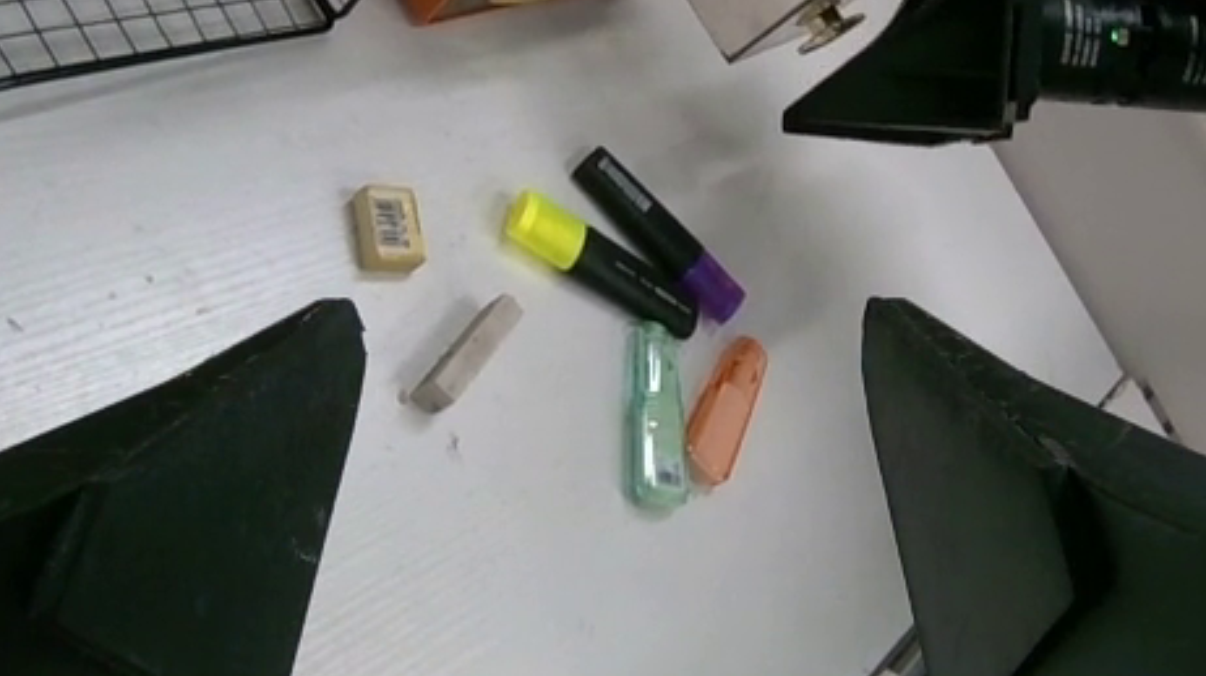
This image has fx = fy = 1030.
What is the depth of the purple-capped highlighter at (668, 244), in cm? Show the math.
True size ≈ 10.4 cm
Edges: (585, 161), (734, 310)
Size in pixels = √((734 - 585)² + (310 - 161)²) = 211 px
Distance from the camera = focal length × true size / size in pixels = 1030 × 10.4 / 211 = 50.8 cm
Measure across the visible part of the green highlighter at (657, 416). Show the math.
True size ≈ 8.4 cm
Edges: (657, 327), (657, 510)
Size in pixels = 510 - 327 = 183 px
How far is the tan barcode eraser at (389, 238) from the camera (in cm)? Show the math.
True size ≈ 3.5 cm
Edges: (382, 186), (395, 272)
Size in pixels = √((395 - 382)² + (272 - 186)²) = 87 px
Distance from the camera = focal length × true size / size in pixels = 1030 × 3.5 / 87 = 41.4 cm
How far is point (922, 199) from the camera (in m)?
0.696
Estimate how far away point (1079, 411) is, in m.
0.096
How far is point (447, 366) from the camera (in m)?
0.382
